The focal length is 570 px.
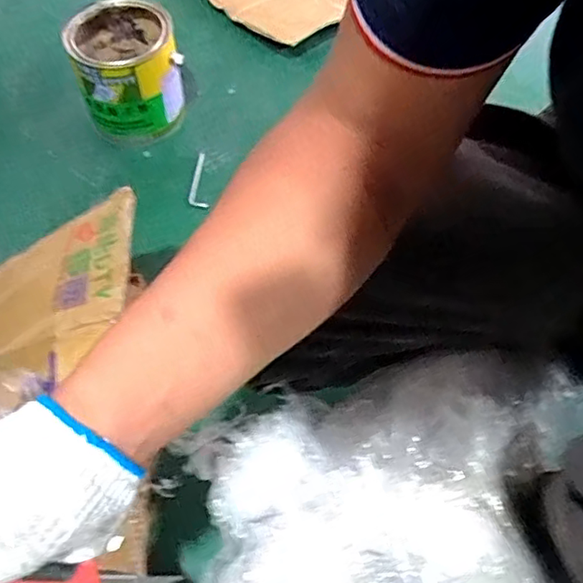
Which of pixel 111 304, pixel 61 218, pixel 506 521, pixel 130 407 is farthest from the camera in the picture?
pixel 61 218

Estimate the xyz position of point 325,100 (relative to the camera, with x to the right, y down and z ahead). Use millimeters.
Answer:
(19, -109, 333)

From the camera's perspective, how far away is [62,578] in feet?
0.860

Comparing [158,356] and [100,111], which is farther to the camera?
[100,111]

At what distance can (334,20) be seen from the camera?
3.501ft

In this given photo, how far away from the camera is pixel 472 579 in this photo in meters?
0.385

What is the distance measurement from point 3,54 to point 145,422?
1008 millimetres

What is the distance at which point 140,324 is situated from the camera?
0.284m

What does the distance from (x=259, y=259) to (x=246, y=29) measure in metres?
0.876

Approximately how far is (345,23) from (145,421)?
0.763 ft

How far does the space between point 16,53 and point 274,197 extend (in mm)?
944

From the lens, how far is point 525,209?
1.330 feet

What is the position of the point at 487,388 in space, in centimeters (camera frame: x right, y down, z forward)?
(13.9, 6.9, 41.8)

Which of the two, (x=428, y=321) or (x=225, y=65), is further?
(x=225, y=65)

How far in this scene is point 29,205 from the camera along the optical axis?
0.854 metres

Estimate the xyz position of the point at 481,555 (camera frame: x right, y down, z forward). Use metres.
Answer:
(0.125, 0.175, 0.387)

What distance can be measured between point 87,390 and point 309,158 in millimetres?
175

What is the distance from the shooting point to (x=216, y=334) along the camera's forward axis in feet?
0.948

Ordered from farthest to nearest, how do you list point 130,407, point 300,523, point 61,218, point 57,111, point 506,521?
point 57,111, point 61,218, point 300,523, point 506,521, point 130,407

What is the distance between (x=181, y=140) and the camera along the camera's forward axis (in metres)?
0.931

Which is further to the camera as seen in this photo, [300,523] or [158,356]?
[300,523]

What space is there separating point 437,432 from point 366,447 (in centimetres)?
6.6

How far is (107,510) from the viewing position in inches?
10.24
